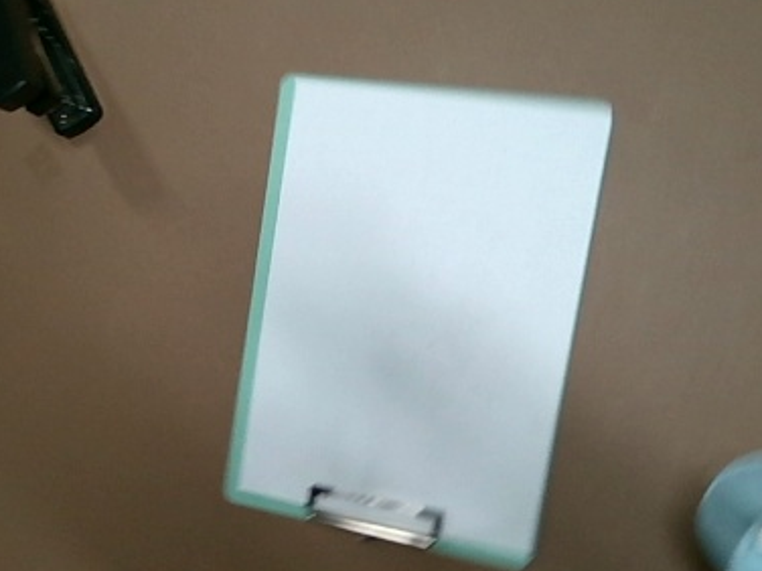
the notepad, width
(in inches)

8.7 inches

